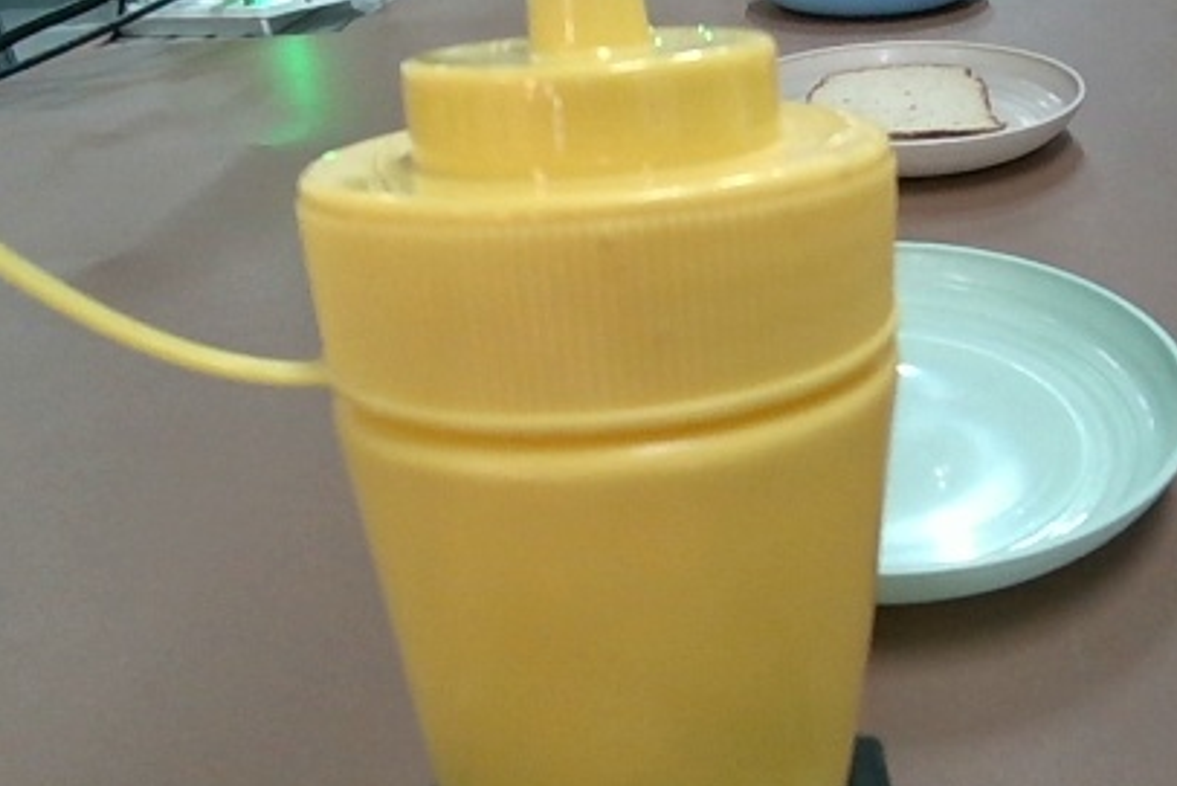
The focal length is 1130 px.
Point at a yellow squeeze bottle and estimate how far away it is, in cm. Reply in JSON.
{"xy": [604, 282], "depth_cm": 8.0}
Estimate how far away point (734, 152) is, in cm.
8.7
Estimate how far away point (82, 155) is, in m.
0.688
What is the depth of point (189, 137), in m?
0.705
